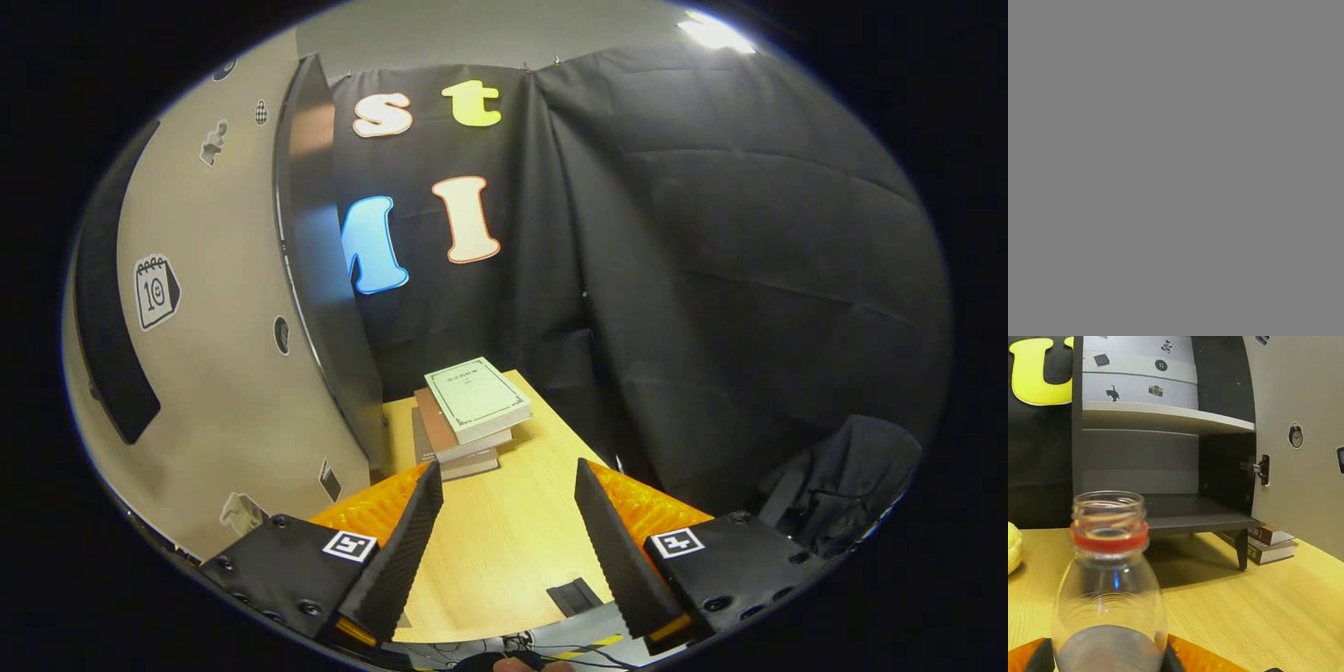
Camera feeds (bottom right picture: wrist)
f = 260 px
depth of the spot at [1232, 366]
Relative to the camera, the spot at [1232, 366] sits at a depth of 53.7 centimeters.
Range to the spot at [1040, 447]?
Relative to the camera, the spot at [1040, 447] sits at a depth of 73.3 centimeters.
Please tell me the depth of the spot at [1181, 496] as seen from the camera.
Relative to the camera, the spot at [1181, 496] sits at a depth of 69.8 centimeters.
